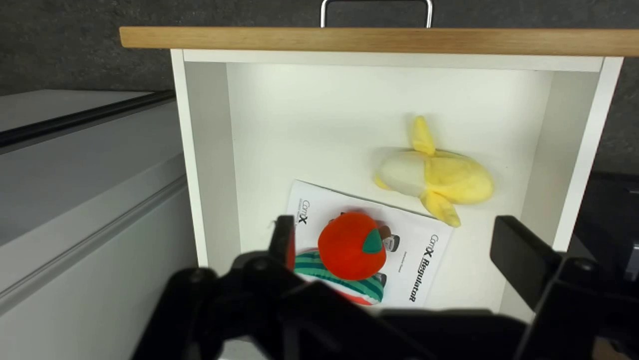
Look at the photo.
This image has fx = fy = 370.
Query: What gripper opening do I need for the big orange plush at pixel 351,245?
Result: Something like 7.6 centimetres.
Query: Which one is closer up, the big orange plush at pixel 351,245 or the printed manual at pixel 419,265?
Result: Should be the big orange plush.
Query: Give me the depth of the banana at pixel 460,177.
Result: I'd say 38.4 centimetres.
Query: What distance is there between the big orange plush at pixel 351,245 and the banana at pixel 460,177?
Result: Estimated: 13.8 centimetres.
